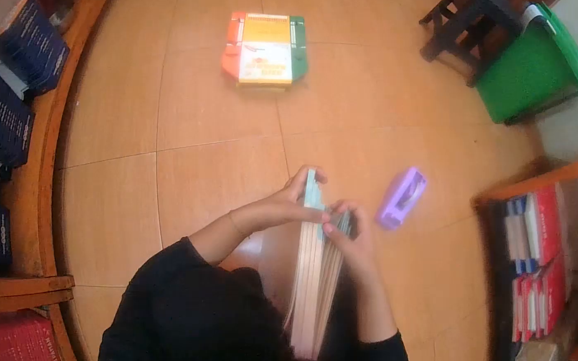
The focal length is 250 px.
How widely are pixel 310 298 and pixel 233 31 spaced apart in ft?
2.886

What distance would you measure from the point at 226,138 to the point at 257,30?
0.424 metres

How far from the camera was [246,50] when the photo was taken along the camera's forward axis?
0.776m

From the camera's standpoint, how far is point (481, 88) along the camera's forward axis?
927mm

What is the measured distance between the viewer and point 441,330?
663 mm

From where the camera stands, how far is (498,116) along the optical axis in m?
0.914

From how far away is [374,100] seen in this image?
0.882 m

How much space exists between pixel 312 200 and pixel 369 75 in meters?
0.741

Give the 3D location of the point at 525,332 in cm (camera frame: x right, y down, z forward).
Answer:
(86.3, 59.5, 49.4)

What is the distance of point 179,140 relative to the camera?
717mm

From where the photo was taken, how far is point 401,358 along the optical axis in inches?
13.49

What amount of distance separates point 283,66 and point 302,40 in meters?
0.152

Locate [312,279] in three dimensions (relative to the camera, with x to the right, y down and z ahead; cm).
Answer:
(3.2, 14.7, 35.3)

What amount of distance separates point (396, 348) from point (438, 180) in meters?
0.671

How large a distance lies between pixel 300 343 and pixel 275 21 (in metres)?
0.981

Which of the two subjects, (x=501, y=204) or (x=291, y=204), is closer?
(x=291, y=204)

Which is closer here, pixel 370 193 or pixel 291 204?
pixel 291 204

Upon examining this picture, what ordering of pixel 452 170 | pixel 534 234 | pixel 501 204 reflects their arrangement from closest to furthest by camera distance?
pixel 534 234 < pixel 501 204 < pixel 452 170

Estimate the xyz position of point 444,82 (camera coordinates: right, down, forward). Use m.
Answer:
(0.719, -0.454, 0.958)

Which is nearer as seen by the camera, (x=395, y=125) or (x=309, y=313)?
(x=309, y=313)

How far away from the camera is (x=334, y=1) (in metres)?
0.988

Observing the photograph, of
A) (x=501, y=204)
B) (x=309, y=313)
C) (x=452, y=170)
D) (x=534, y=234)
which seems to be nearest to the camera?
(x=309, y=313)

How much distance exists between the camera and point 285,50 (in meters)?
0.799
